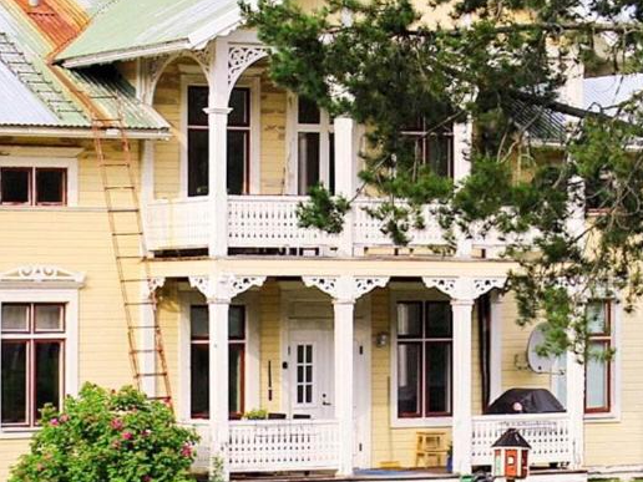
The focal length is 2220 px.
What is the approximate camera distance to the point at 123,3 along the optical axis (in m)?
34.9

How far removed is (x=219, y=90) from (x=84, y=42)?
3.35 m

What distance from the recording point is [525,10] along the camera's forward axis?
2014cm

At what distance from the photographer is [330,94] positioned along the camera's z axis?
20569 millimetres

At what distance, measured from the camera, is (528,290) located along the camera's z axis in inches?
813

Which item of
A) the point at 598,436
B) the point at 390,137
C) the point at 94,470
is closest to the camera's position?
the point at 390,137

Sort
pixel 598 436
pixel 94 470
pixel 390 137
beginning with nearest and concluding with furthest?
1. pixel 390 137
2. pixel 94 470
3. pixel 598 436

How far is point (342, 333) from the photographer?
3085 centimetres

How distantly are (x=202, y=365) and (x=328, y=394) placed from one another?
2.13 m

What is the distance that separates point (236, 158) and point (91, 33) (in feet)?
9.93

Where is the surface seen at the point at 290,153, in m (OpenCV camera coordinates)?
(-0.45, -1.28, 32.62)

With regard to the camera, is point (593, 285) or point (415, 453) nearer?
point (593, 285)

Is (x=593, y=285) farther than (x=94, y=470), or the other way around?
(x=94, y=470)

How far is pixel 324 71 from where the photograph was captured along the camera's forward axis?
65.7ft

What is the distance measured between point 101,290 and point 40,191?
1639 millimetres

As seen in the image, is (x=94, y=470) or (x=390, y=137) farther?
(x=94, y=470)

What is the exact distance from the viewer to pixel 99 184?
31172 mm

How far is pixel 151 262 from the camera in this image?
31.1 m

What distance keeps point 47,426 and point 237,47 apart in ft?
18.8

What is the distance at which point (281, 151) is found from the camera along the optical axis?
32594 millimetres

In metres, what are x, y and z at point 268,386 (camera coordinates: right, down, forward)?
(-0.78, 2.14, 32.52)

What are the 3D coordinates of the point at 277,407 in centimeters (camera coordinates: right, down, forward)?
(-65, 246, 3260)

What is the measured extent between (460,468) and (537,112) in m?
11.6
